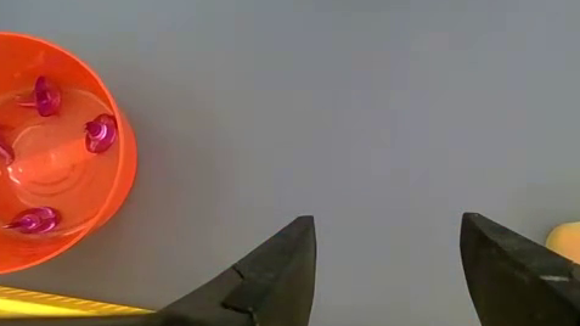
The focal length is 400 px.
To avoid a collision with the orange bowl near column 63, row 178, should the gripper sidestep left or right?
right
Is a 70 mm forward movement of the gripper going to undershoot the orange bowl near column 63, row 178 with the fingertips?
yes
